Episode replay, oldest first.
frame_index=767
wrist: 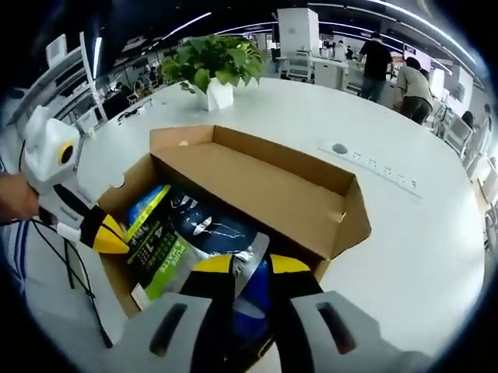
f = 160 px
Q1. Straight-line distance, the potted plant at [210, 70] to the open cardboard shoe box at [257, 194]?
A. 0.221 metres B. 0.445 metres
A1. B. 0.445 metres

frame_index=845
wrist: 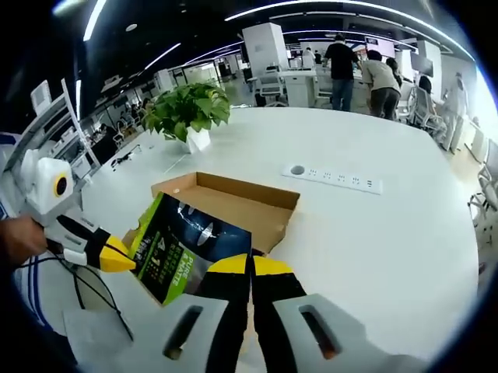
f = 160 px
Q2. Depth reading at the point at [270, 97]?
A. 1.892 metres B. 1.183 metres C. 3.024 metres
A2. C. 3.024 metres

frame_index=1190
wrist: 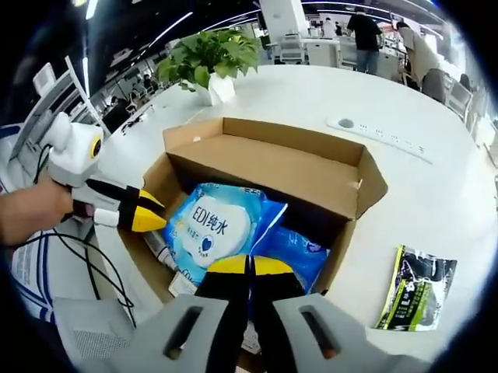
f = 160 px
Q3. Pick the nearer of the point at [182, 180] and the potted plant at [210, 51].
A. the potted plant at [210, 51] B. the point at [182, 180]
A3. B. the point at [182, 180]

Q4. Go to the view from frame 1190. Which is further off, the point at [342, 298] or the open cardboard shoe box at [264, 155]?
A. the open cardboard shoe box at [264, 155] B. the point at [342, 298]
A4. A. the open cardboard shoe box at [264, 155]

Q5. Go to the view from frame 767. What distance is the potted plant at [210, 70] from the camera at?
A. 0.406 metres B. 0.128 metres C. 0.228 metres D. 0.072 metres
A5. A. 0.406 metres

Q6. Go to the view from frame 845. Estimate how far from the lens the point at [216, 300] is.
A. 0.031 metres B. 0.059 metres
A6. B. 0.059 metres

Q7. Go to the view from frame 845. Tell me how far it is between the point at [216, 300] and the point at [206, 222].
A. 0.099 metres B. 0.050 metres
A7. A. 0.099 metres

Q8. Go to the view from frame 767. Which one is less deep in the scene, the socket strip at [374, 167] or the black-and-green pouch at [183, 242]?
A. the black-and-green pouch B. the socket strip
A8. A. the black-and-green pouch

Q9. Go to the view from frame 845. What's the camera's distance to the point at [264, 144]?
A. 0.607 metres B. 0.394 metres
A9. A. 0.607 metres

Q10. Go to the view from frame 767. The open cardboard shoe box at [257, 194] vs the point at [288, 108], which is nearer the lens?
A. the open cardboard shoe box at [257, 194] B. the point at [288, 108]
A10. A. the open cardboard shoe box at [257, 194]

